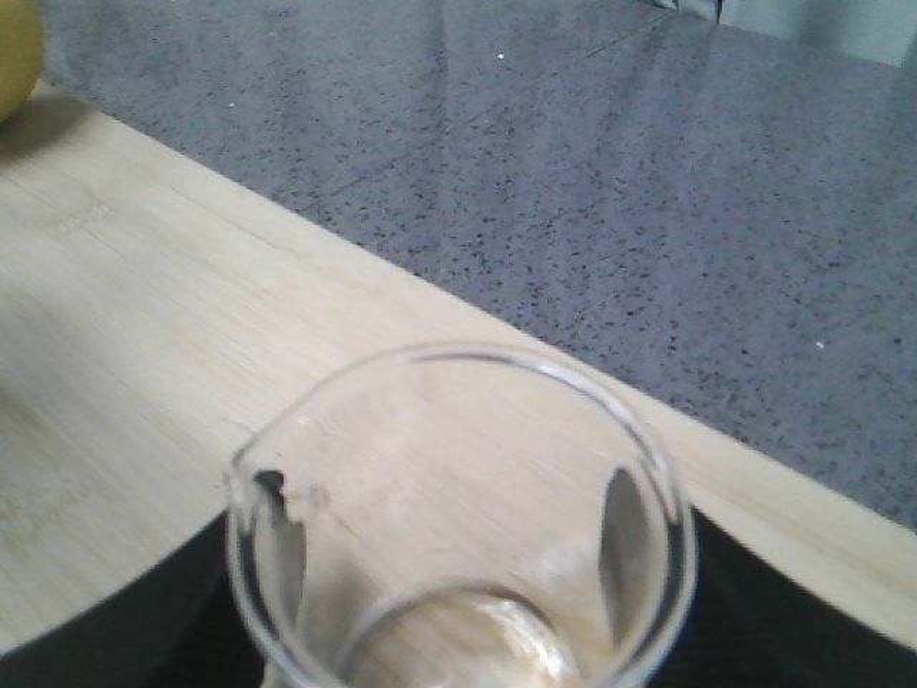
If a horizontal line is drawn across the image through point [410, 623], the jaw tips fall above it.
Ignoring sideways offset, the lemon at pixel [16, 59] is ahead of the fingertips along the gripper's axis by 16.8 centimetres.
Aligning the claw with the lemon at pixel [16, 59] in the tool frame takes 15.5 centimetres left and 7.2 centimetres up.
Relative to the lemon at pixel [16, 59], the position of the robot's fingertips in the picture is lower.
